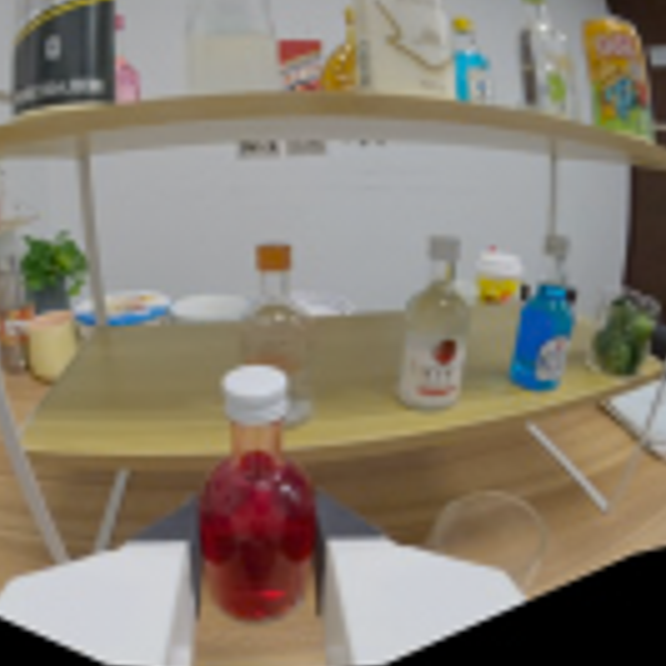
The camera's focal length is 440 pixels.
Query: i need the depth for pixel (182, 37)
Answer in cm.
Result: 156.2 cm
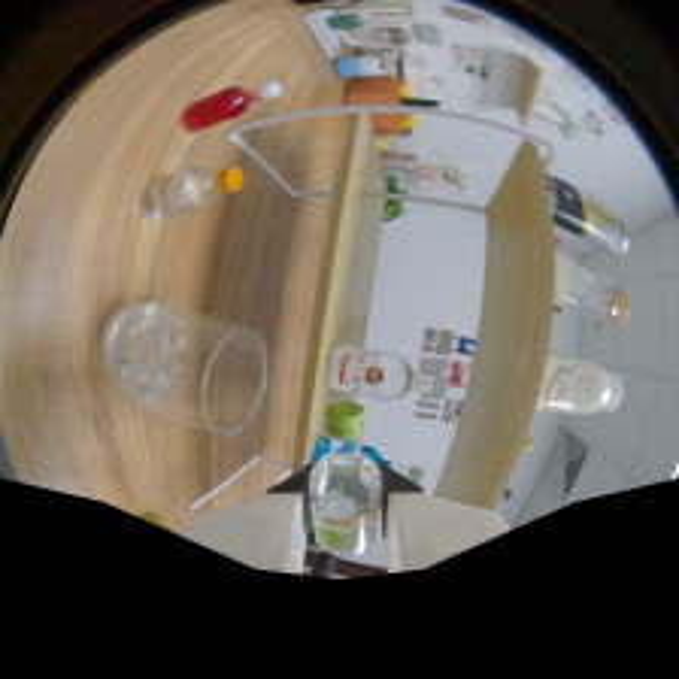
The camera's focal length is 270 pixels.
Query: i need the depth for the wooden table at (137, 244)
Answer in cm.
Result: 16.3 cm
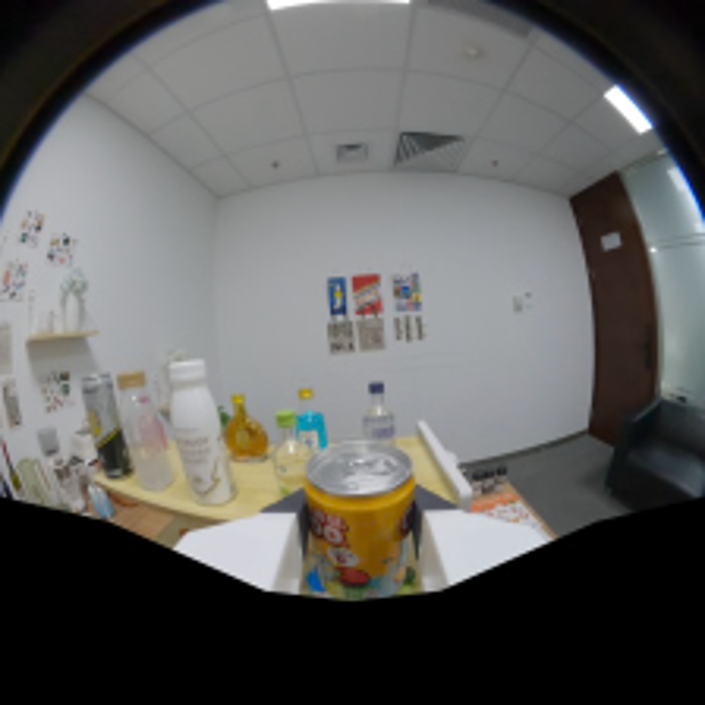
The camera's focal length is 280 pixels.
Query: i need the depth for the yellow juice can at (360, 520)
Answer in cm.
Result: 8.8 cm
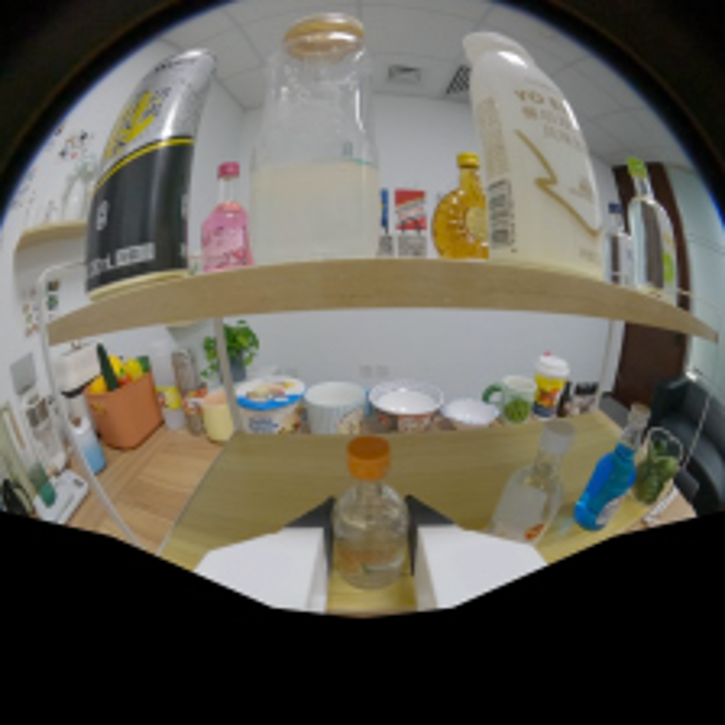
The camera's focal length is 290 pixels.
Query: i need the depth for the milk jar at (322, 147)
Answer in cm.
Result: 6.5 cm
